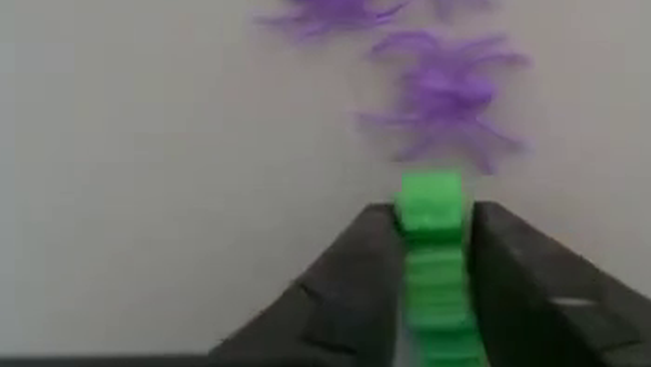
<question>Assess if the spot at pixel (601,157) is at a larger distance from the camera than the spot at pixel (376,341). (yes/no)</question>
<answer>yes</answer>
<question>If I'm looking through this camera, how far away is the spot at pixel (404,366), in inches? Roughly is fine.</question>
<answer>4</answer>
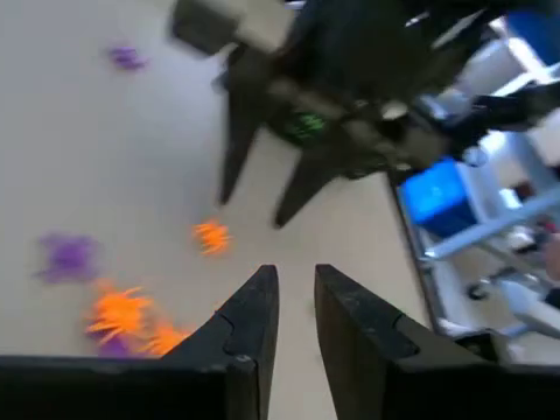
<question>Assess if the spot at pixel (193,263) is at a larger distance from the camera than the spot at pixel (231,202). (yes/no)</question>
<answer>no</answer>
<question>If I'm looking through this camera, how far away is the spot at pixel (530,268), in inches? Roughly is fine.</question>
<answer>84</answer>
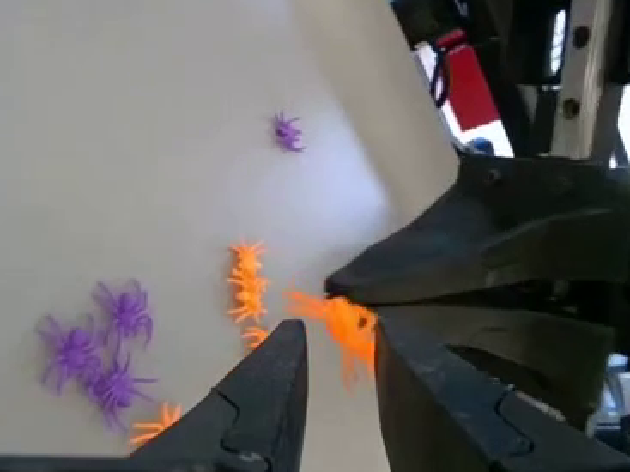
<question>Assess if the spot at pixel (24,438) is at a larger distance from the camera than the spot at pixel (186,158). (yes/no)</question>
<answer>no</answer>
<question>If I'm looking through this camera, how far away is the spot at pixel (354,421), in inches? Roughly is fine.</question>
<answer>15</answer>
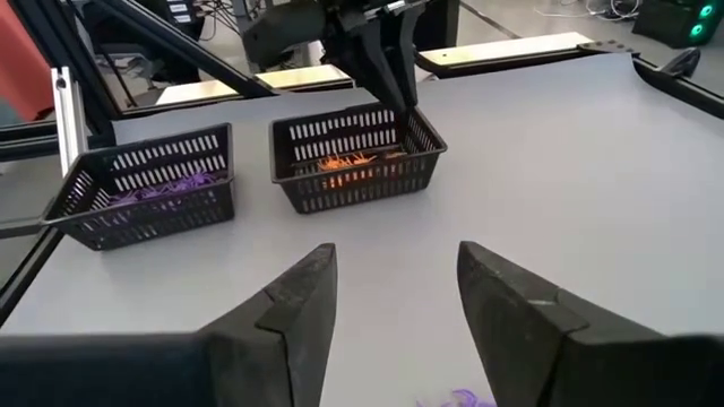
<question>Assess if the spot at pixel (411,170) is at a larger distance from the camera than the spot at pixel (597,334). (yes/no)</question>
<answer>yes</answer>
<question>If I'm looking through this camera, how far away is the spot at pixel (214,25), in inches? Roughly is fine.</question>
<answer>75</answer>
